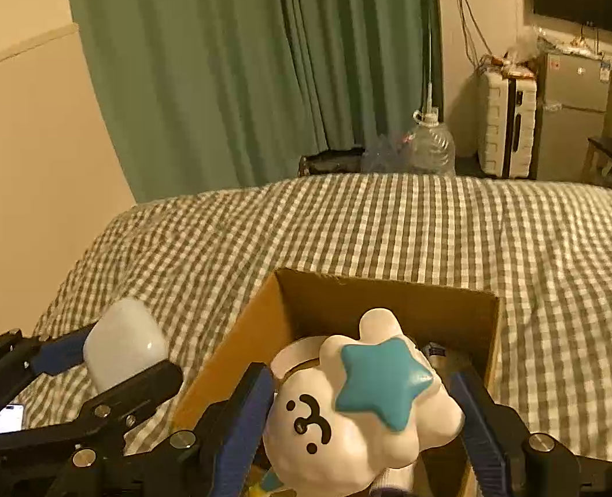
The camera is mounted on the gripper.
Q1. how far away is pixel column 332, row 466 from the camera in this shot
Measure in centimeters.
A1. Around 8.6 cm.

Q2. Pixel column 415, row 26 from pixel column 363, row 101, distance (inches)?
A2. About 24.6 in, straight-line.

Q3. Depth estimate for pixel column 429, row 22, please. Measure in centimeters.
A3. The camera is 178.9 cm from pixel column 429, row 22.

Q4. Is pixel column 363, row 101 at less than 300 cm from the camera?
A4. Yes

